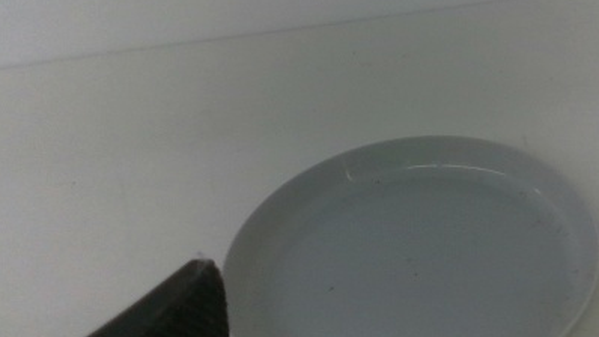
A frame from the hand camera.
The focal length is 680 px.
In the direction the gripper is pointing, how far off is the grey bowl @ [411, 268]? No need to be exact. The grey bowl: 20 centimeters.
